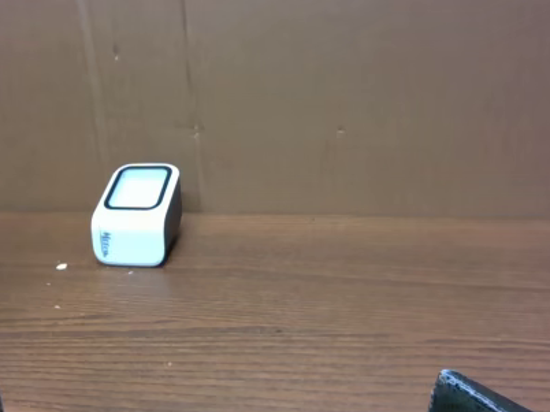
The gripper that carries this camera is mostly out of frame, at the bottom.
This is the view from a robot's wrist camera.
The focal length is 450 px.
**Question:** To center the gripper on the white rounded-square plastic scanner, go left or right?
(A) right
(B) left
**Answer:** (B) left

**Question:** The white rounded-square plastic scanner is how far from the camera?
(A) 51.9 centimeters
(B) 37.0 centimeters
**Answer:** (A) 51.9 centimeters

